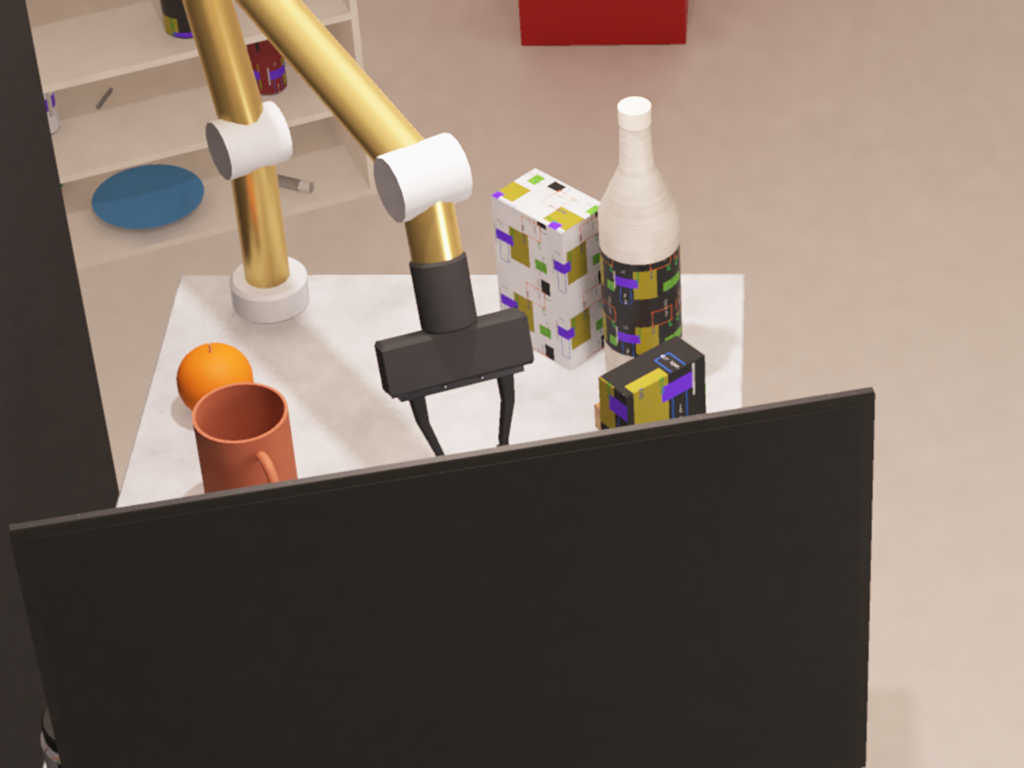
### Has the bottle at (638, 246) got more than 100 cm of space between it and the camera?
yes

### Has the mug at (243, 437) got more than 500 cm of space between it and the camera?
no

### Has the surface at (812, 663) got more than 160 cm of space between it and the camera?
yes

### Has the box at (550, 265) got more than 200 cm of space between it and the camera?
yes

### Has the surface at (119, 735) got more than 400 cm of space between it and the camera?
no

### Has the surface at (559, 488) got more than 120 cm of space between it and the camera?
yes

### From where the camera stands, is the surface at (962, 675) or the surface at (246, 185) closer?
the surface at (246, 185)

